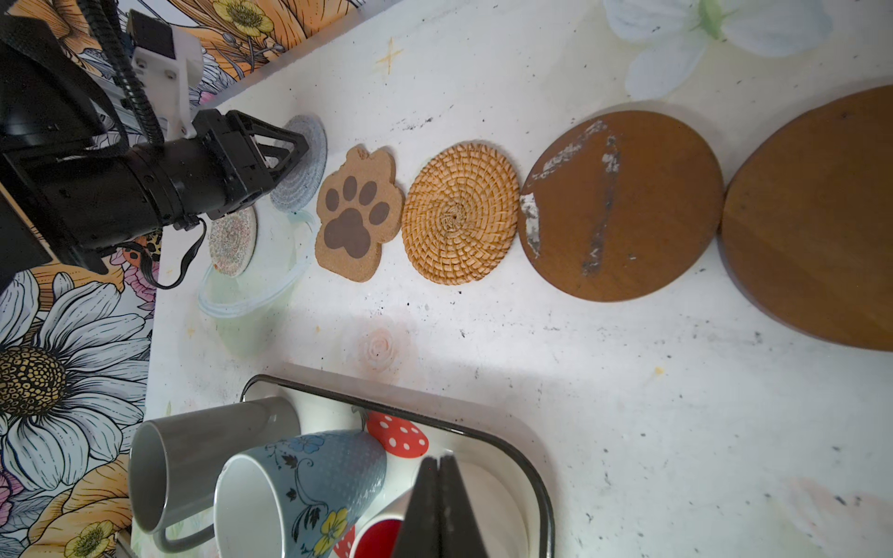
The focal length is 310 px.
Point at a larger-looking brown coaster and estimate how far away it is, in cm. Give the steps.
Position in the image: (807, 222)
Edge pixels: (807, 112), (807, 333)
Size in pixels = 333 - 112 = 221 px
Physical size ≈ 9.8 cm
Distance = focal length · physical size / size in pixels = 310 · 9.8 / 221 = 13.7 cm
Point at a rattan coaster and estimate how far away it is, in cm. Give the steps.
Position in the image: (460, 212)
Edge pixels: (452, 284), (467, 144)
Size in pixels = √((467 - 452)² + (284 - 144)²) = 141 px
Physical size ≈ 10.6 cm
Distance = focal length · physical size / size in pixels = 310 · 10.6 / 141 = 23.3 cm
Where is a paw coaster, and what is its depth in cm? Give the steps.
Position in the image: (361, 198)
Edge pixels: (350, 279), (366, 152)
Size in pixels = √((366 - 350)² + (279 - 152)²) = 128 px
Physical size ≈ 12.1 cm
Distance = focal length · physical size / size in pixels = 310 · 12.1 / 128 = 29.3 cm
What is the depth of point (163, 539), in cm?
26.3
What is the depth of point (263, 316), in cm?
38.9
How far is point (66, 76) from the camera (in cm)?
19.3
